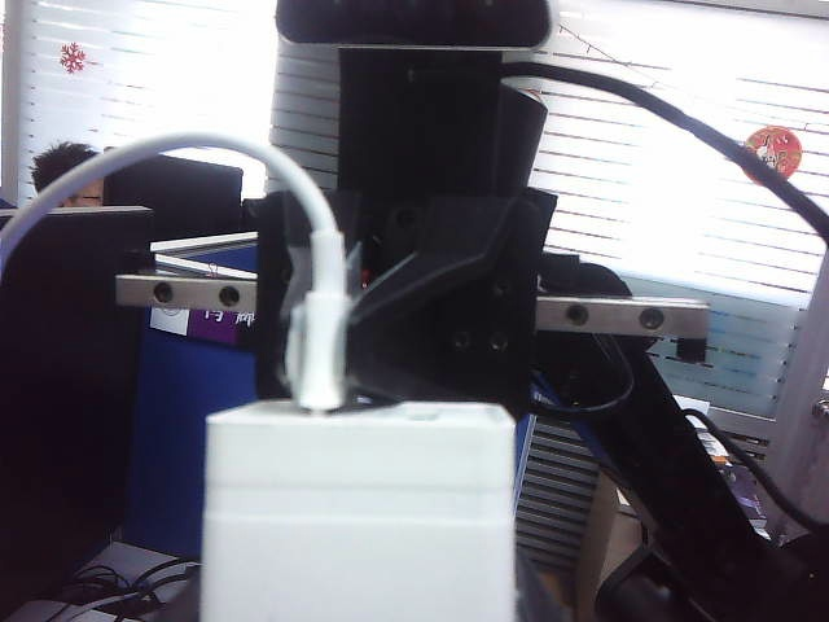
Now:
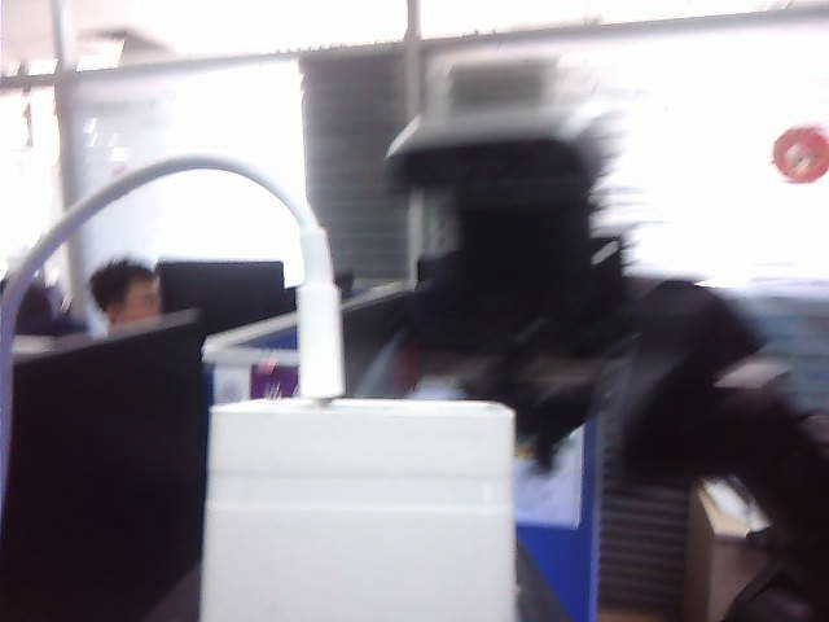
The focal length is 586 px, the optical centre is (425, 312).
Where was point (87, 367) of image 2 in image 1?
[22, 245]
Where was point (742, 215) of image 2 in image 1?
[701, 208]
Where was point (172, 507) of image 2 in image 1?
[98, 408]
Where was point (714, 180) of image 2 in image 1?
[681, 169]
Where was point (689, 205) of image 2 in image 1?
[654, 189]
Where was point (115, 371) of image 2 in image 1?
[53, 255]
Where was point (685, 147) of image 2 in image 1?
[661, 131]
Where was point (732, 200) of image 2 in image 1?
[695, 191]
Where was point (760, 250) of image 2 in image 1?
[711, 245]
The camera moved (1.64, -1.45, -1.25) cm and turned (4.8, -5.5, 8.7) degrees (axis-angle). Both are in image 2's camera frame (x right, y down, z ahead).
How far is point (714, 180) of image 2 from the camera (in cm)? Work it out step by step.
In image 1: (681, 169)
Lens distortion: small
With the camera's turn undone = (681, 169) rotated by (-4.8, 5.5, -8.7) degrees = (723, 173)
Parallax in x = 723 - 714 = 9 px, too small to triangulate
Depth ≈ 140.8 cm
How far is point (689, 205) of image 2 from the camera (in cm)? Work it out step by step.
In image 1: (654, 189)
Lens distortion: small
With the camera's turn undone = (654, 189) rotated by (-4.8, 5.5, -8.7) degrees = (698, 197)
Parallax in x = 698 - 689 = 9 px, too small to triangulate
Depth ≈ 142.8 cm
